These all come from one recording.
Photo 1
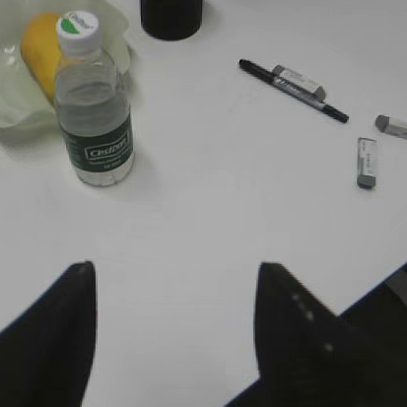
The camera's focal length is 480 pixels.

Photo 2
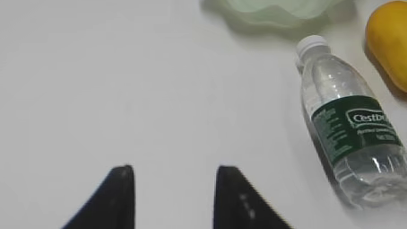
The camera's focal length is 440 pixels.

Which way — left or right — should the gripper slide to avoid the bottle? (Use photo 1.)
right

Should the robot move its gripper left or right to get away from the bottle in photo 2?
left

